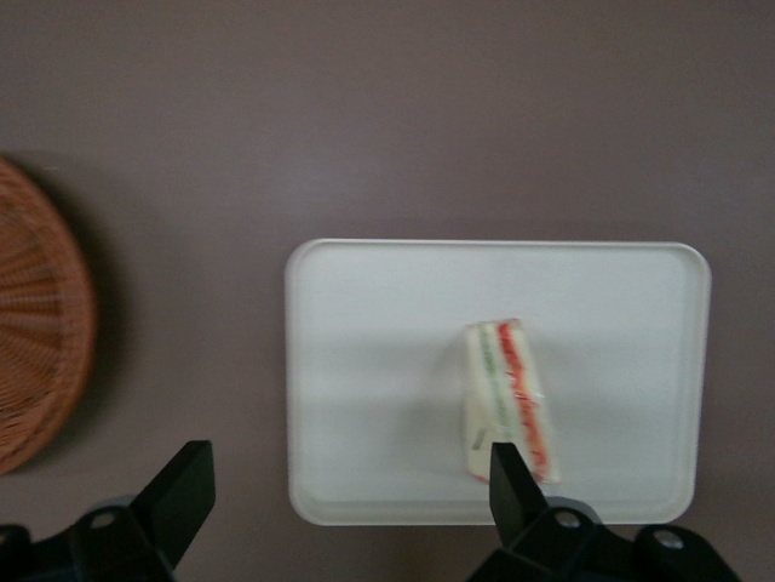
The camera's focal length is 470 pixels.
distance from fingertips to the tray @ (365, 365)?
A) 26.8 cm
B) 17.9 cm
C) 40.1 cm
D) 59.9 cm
A) 26.8 cm
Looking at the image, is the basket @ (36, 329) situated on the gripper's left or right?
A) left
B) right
A) left
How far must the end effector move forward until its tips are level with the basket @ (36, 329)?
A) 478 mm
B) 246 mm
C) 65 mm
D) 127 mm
B) 246 mm
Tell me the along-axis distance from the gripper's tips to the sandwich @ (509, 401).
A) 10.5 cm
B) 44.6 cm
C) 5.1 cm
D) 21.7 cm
D) 21.7 cm
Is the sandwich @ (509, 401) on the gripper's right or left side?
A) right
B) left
A) right
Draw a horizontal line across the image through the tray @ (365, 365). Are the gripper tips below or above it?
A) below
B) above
A) below
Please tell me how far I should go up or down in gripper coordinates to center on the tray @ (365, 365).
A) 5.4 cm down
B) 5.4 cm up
A) 5.4 cm down
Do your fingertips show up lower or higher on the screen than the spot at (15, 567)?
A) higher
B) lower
A) higher
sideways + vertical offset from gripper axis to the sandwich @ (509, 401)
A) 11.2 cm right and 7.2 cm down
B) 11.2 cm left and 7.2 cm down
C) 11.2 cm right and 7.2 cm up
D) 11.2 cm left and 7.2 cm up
A) 11.2 cm right and 7.2 cm down
